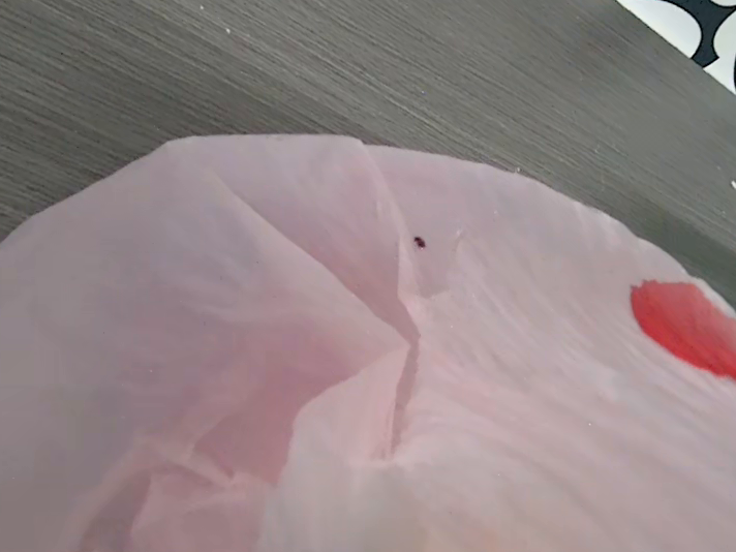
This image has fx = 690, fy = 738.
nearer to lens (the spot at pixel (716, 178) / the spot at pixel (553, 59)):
The spot at pixel (553, 59).
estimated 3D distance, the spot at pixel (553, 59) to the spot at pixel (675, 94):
15 centimeters.
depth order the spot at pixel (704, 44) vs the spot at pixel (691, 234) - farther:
The spot at pixel (704, 44).
